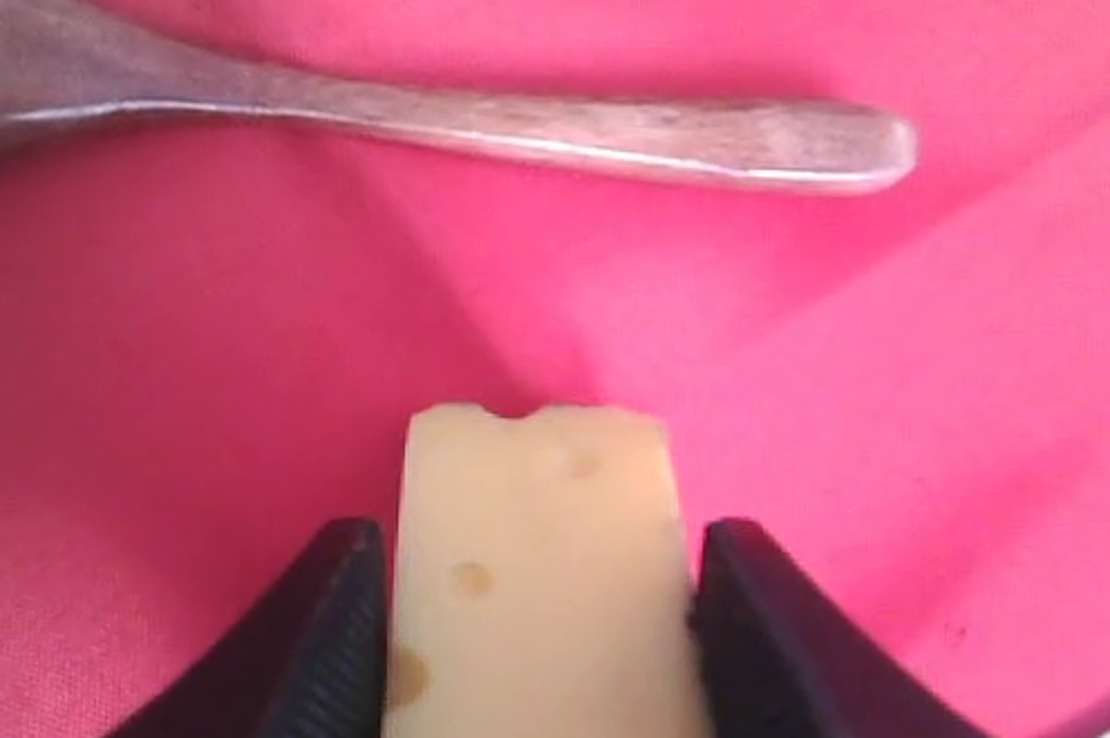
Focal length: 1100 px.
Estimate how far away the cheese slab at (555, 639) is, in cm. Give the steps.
Real size ~ 2.8 cm
Opposite edges: (392, 639), (690, 639)
Size in the image = 690 - 392 = 298 px
Depth = focal length * real size / size in the image = 1100 * 2.8 / 298 = 10.3 cm
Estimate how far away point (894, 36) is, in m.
0.19
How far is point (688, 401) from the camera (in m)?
0.16
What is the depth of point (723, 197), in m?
0.17
